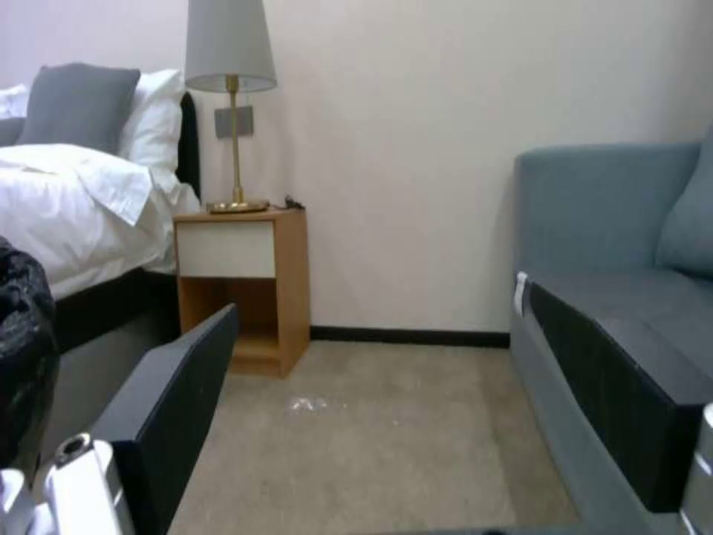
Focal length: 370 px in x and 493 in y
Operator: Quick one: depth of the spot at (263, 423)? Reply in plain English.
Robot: That's 3.4 feet.
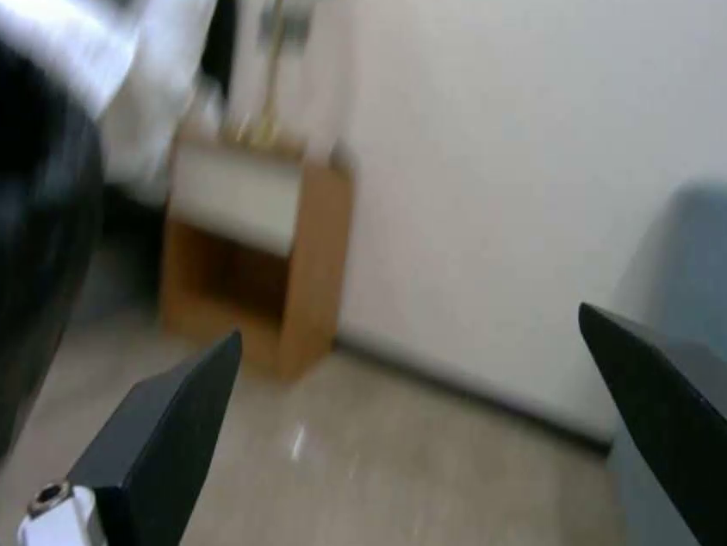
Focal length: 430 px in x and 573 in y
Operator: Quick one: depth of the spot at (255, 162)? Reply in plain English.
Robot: That's 3.3 feet.
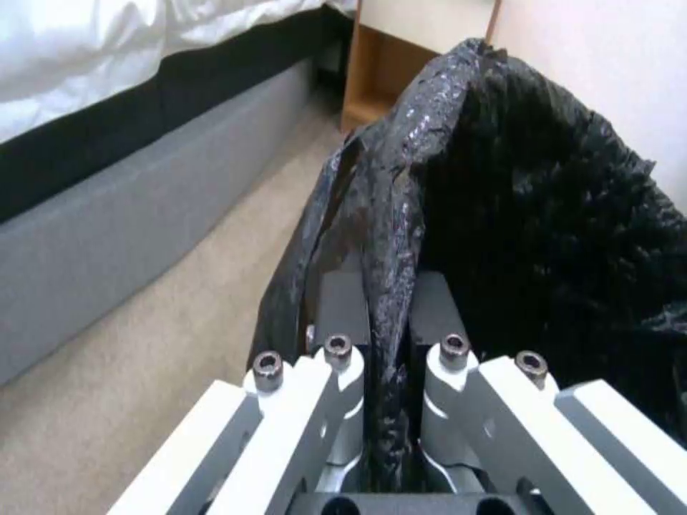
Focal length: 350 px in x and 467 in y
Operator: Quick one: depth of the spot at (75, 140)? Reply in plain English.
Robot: That's 1.5 feet.
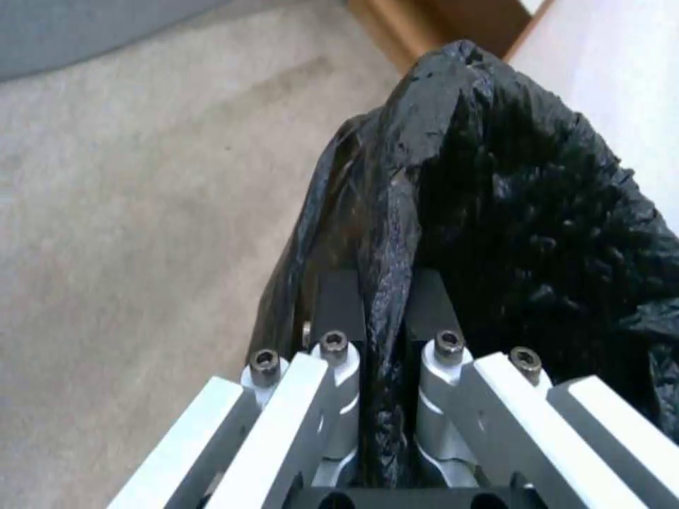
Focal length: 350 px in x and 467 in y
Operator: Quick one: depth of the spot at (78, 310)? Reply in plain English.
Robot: That's 1.2 feet.
